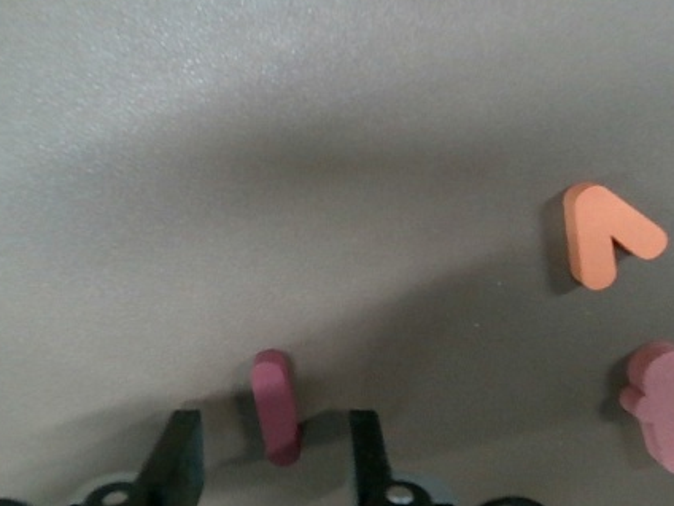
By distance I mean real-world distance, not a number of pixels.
Query: Can you estimate how far point (105,447) is from point (398,428)?
Result: 3.0 in
Query: In this picture, how far from the camera is point (348,23)?
Result: 5.6 in
Query: How far is it from point (429,77) over to point (369,129)?
Result: 0.8 in
Query: Give the depth of point (374,468) relative to the camera.
Result: 5.2 in
Query: How much distance separates the camera from point (369,129)?
Result: 5.9 in
Query: Give me the direct distance from point (348,23) to point (374,468).
Result: 3.9 in
Query: Estimate how far from the lens point (361,242) is.
Result: 6.1 in
